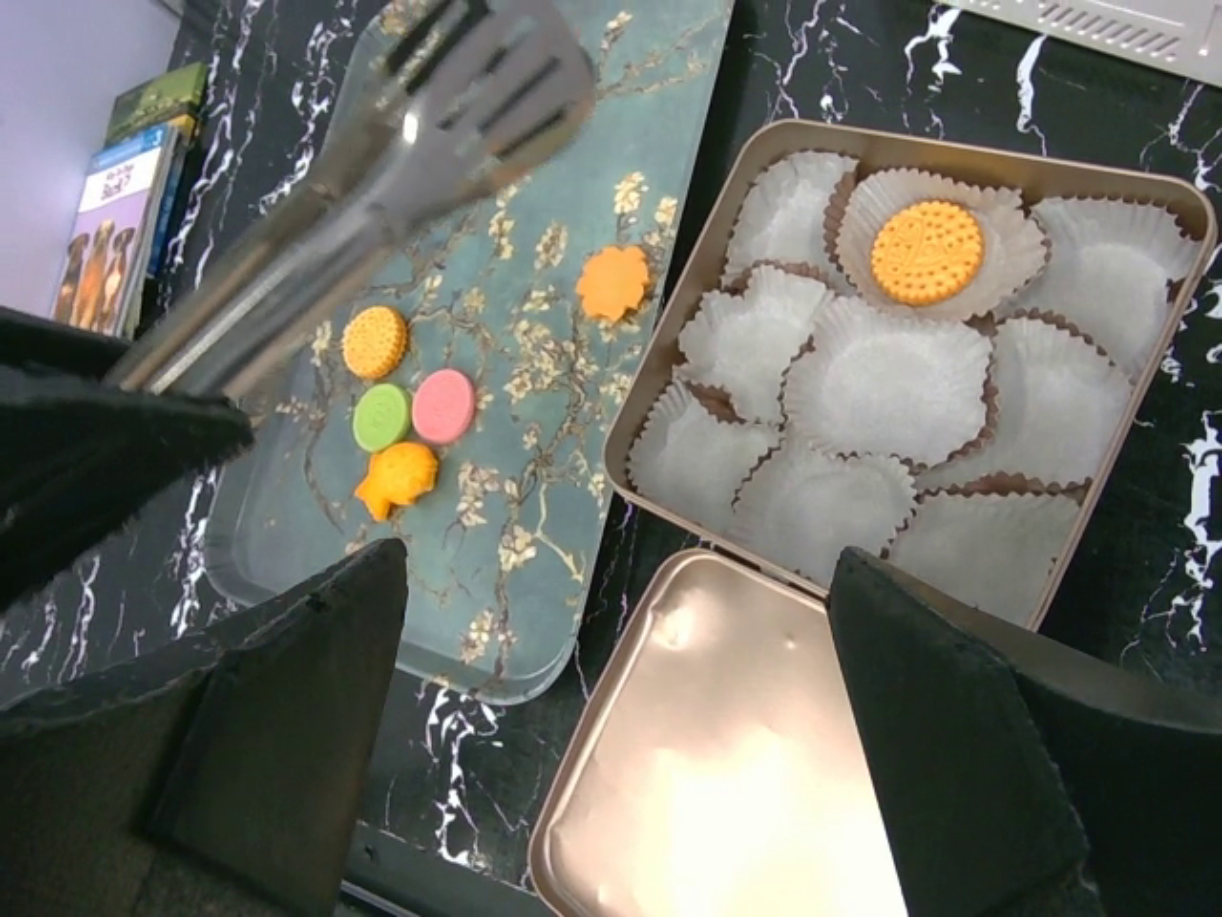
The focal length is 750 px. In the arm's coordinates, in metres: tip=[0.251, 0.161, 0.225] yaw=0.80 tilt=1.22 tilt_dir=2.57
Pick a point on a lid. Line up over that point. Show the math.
Lid: at (711, 793)
Where the gripper would land: (843, 633)
Gap right in the picture ≈ -0.065 m
Gap up in the picture ≈ -0.069 m
Picture right, in the arm's axes = (cos(yaw), sin(yaw)) = (cos(0.80), sin(0.80)) = (0.697, 0.717)
Picture up, in the arm's axes = (-sin(yaw), cos(yaw)) = (-0.717, 0.697)
Move = gap right × picture right + gap up × picture up = -0.065 × (0.697, 0.717) + (-0.069) × (-0.717, 0.697) = (0.004, -0.095) m
Goal = tip + move = (0.251, 0.161) + (0.004, -0.095) = (0.255, 0.066) m
Length of the move = √(0.004² + (-0.095)²) = 0.095 m
Already lined up (within 0.02 m)? 0.095 ≥ 0.02, so no
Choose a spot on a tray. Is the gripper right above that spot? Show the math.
Tray: at (503, 543)
Where the gripper would land: (843, 633)
Gap right in the picture ≈ -0.177 m
Gap up in the picture ≈ 0.055 m
Picture right, in the arm's axes = (cos(yaw), sin(yaw)) = (cos(0.80), sin(0.80)) = (0.697, 0.717)
Picture up, in the arm's axes = (-sin(yaw), cos(yaw)) = (-0.717, 0.697)
Move = gap right × picture right + gap up × picture up = -0.177 × (0.697, 0.717) + 0.055 × (-0.717, 0.697) = (-0.163, -0.089) m
Goal = tip + move = (0.251, 0.161) + (-0.163, -0.089) = (0.088, 0.072) m
Length of the move = √((-0.163)² + (-0.089)²) = 0.186 m
Lined up (within 0.02 m)? 0.186 ≥ 0.02, so no
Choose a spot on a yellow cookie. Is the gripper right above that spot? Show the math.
Yellow cookie: at (927, 256)
Where the gripper would land: (843, 633)
Gap right in the picture ≈ 0.056 m
Gap up in the picture ≈ 0.159 m
Picture right, in the arm's axes = (cos(yaw), sin(yaw)) = (cos(0.80), sin(0.80)) = (0.697, 0.717)
Picture up, in the arm's axes = (-sin(yaw), cos(yaw)) = (-0.717, 0.697)
Move = gap right × picture right + gap up × picture up = 0.056 × (0.697, 0.717) + 0.159 × (-0.717, 0.697) = (-0.075, 0.151) m
Goal = tip + move = (0.251, 0.161) + (-0.075, 0.151) = (0.176, 0.312) m
Length of the move = √((-0.075)² + 0.151²) = 0.169 m
Lined up (within 0.02 m)? 0.169 ≥ 0.02, so no
